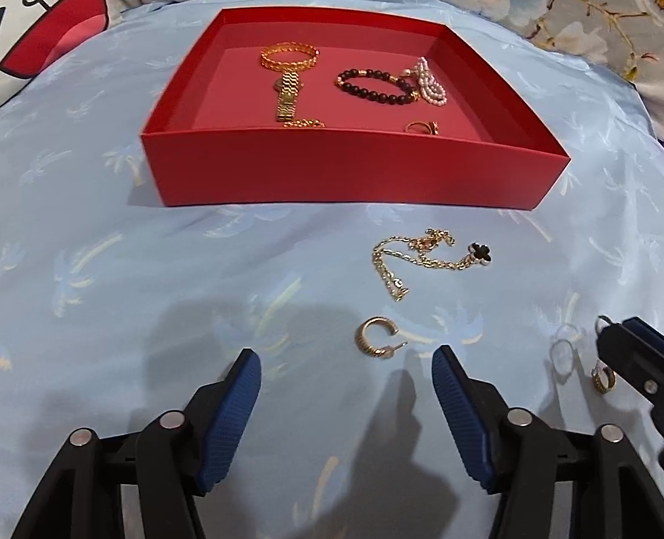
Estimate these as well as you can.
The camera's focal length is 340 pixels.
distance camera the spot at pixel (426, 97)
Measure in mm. 263 millimeters
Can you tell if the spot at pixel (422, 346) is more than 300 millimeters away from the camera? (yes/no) No
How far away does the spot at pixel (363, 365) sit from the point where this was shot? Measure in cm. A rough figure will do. 14 centimeters
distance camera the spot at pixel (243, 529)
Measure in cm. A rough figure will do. 9 centimeters
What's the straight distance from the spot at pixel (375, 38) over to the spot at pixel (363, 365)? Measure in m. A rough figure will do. 0.33 meters
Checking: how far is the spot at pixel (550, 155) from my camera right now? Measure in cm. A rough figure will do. 16 centimeters
